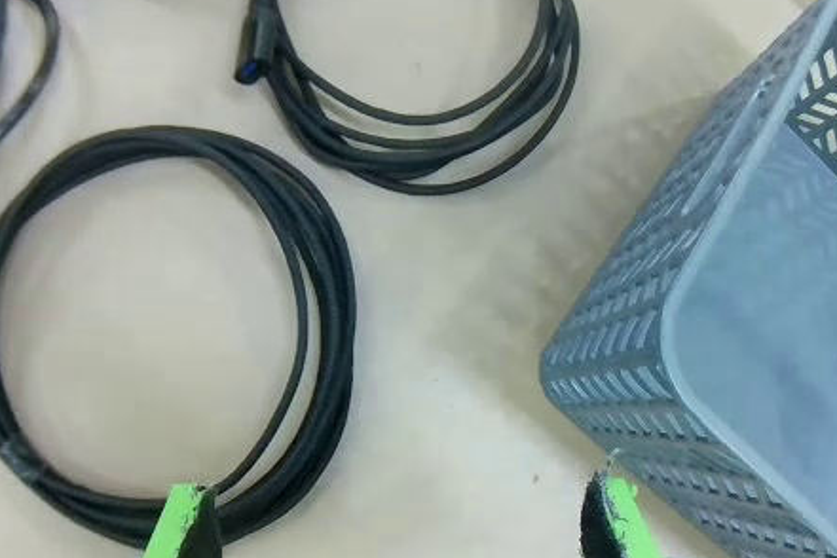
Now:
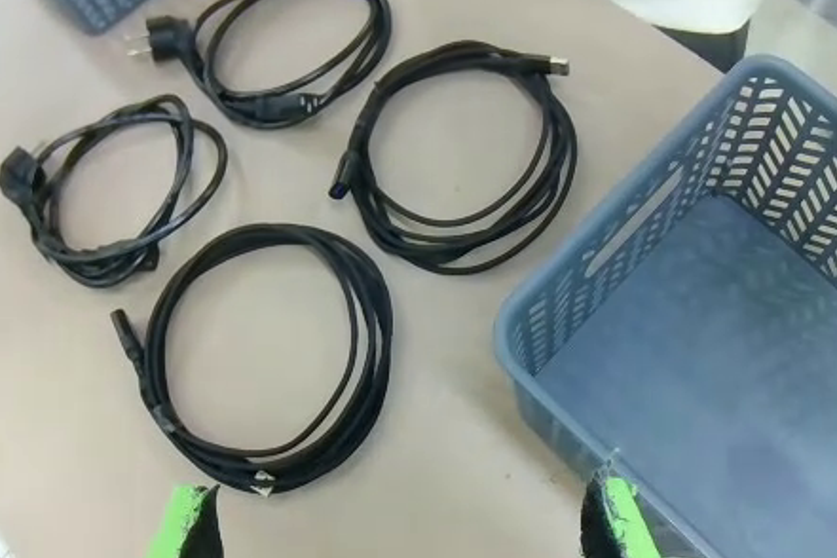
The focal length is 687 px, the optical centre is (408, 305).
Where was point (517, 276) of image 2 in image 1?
[516, 193]
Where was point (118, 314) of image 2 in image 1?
out of view
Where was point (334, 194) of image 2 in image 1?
[243, 78]
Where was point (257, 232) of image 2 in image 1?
[118, 143]
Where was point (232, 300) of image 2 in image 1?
[89, 255]
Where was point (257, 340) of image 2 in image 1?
[137, 316]
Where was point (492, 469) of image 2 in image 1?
[512, 472]
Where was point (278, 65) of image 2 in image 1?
out of view
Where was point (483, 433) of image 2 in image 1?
[494, 424]
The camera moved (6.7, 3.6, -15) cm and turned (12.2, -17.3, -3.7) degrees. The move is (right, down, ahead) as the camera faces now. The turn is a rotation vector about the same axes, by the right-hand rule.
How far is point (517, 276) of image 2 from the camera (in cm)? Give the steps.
Same point in image 1: (516, 193)
Lens distortion: small
With the camera's turn undone = (516, 193) rotated by (-12.2, 17.3, 3.7) degrees = (747, 353)
Disparity in x = 747 − 517 = 230 px
Pixels from centre = 747 − 408 = 339 px
Depth = (focal length × move right − pixels from centre × move ahead) / disparity = (687 × 6.7 − 339 × (-15)) / 230 = (4602.9 − (-5085)) / 230 = 9687.9 / 230 = 42.1 cm
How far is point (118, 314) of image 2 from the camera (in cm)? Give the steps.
Same point in image 1: out of view, so can't triangulate
Depth by eye ≈ 42.8 cm
